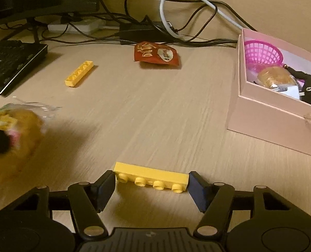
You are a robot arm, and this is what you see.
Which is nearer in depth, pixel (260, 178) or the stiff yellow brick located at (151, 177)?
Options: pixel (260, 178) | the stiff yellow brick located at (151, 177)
the stiff yellow brick located at (151, 177)
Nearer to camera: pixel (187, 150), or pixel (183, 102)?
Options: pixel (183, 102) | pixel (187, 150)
pixel (187, 150)
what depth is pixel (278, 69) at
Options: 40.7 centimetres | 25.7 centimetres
25.7 centimetres
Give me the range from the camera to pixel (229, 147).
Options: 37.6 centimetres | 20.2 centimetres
20.2 centimetres
